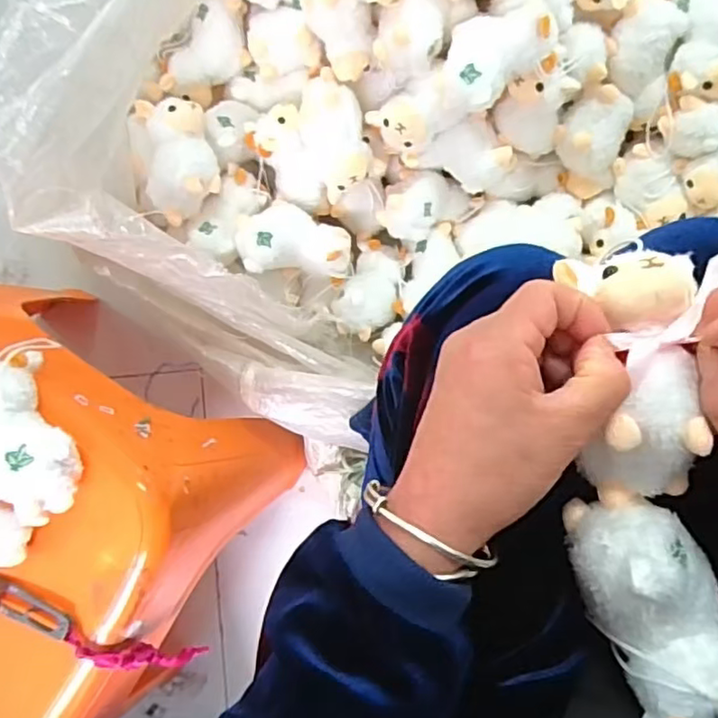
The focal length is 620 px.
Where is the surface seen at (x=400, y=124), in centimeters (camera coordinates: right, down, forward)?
(4.3, -23.8, 63.6)

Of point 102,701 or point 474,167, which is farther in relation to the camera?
point 474,167

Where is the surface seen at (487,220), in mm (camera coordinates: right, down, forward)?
(147, -159, 716)

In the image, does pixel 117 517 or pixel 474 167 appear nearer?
pixel 117 517

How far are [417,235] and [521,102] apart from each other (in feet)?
0.557

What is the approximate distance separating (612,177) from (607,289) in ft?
1.477

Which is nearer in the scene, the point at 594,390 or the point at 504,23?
the point at 594,390

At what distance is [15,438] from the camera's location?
0.440 m

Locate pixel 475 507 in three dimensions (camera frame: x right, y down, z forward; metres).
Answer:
(0.049, 0.063, 0.264)

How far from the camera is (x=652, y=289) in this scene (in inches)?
11.05

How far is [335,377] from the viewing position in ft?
2.080

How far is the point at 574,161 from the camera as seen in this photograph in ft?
2.214

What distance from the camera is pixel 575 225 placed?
66.9cm

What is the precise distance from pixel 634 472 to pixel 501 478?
83 mm

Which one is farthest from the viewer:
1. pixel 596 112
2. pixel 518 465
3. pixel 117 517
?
pixel 596 112

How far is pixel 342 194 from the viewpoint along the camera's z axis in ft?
2.294

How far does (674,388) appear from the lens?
0.923 feet

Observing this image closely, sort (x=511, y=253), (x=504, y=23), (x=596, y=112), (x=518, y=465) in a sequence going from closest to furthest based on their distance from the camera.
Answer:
(x=518, y=465), (x=511, y=253), (x=504, y=23), (x=596, y=112)

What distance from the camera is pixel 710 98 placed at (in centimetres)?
59.4

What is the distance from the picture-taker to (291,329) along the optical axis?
0.636 metres

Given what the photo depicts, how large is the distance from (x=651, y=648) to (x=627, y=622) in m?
0.022

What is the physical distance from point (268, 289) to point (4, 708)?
45.5 cm

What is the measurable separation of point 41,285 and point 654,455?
82.0cm
